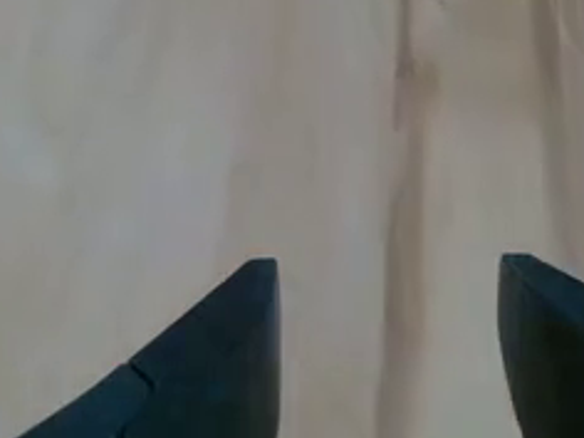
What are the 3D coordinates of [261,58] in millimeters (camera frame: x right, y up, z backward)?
(-10, 53, -262)

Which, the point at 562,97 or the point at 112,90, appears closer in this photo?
the point at 112,90

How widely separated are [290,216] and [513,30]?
0.377 ft

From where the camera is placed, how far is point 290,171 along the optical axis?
24.2 centimetres

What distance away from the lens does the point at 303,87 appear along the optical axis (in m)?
0.258

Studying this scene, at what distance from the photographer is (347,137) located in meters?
0.250

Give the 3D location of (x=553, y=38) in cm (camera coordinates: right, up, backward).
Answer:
(9.5, 6.6, -28.4)

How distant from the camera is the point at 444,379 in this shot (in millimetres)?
216

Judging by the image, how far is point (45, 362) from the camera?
20.6 centimetres

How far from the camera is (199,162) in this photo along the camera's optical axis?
0.240 meters

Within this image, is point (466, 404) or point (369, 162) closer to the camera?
point (466, 404)

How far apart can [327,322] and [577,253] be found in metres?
0.081

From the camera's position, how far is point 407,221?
0.238 metres

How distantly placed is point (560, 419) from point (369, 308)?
136 millimetres

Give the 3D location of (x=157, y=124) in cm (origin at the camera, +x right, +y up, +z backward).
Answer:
(-4.1, 2.9, -24.4)

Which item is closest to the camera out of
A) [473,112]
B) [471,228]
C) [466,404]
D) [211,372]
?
[211,372]

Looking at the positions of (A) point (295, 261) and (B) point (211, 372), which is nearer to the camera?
(B) point (211, 372)

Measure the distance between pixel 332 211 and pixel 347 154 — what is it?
0.021m

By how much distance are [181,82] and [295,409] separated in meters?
0.108

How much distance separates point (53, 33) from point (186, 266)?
0.306 feet

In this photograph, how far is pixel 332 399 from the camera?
210 mm

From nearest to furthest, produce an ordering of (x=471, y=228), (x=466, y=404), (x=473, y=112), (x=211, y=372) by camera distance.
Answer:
(x=211, y=372), (x=466, y=404), (x=471, y=228), (x=473, y=112)

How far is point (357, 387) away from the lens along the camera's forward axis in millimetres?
212
